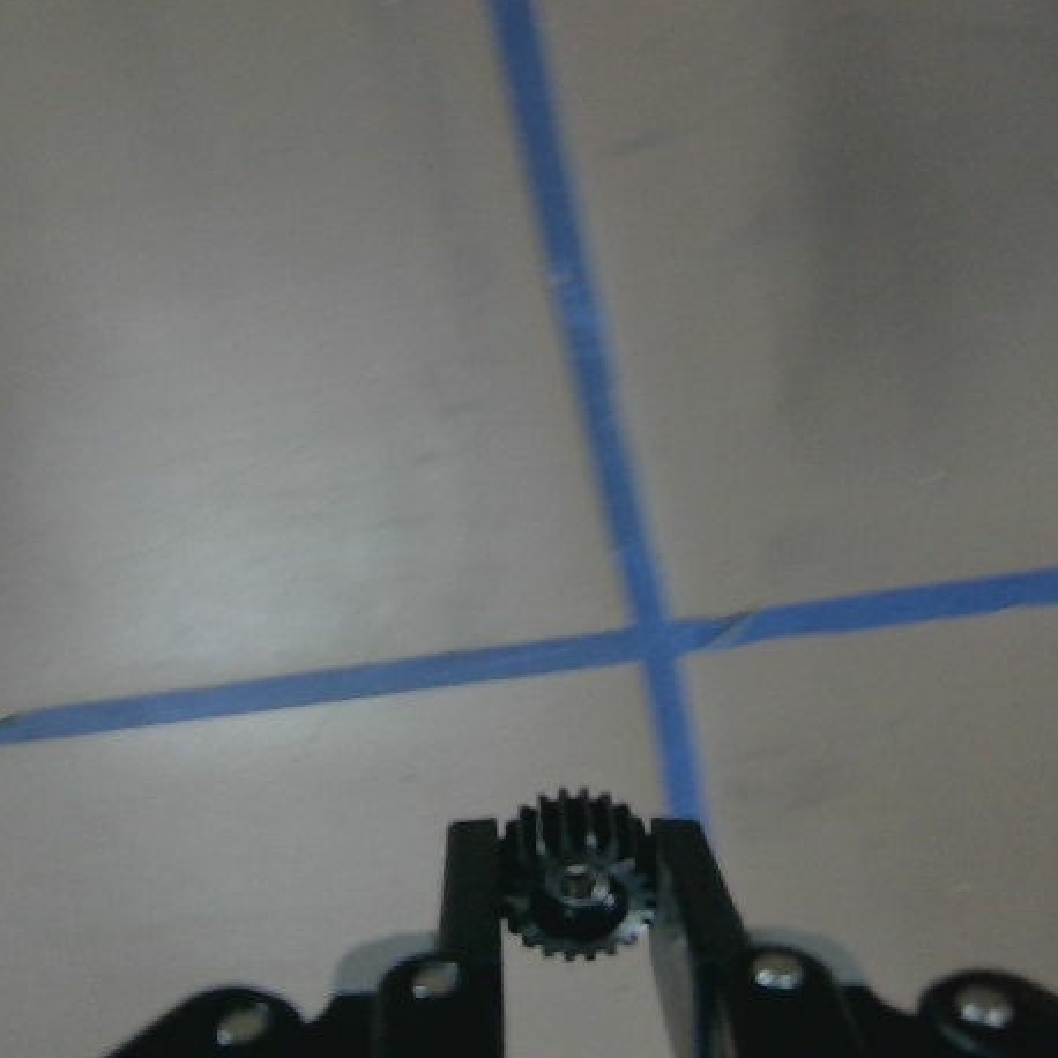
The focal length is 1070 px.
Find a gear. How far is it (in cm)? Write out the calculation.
Pixel: (574, 851)
Edges: (573, 797), (582, 954)
Size in pixels = √((582 − 573)² + (954 − 797)²) = 157 px
Real size ≈ 2.2 cm
Depth = focal length × real size / size in pixels = 1070 × 2.2 / 157 = 15.0 cm
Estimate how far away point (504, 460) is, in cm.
25.9
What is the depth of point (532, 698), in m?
0.282
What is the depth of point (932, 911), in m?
0.296
